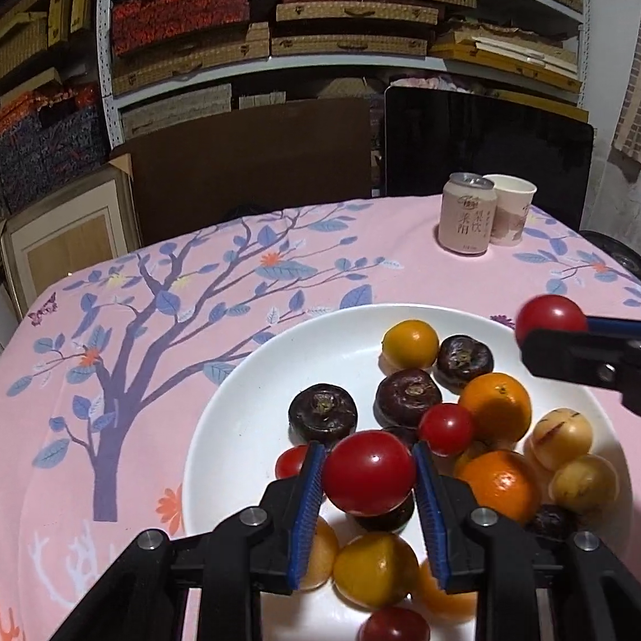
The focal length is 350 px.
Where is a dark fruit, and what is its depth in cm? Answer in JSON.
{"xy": [323, 410], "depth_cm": 19.7}
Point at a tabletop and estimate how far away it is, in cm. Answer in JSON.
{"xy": [159, 335], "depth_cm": 28.2}
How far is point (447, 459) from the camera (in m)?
0.183
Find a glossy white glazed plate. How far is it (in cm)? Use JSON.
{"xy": [238, 424], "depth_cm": 19.5}
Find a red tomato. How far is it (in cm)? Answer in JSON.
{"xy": [370, 472], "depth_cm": 10.1}
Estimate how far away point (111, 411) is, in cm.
22.1
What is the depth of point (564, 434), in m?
0.175
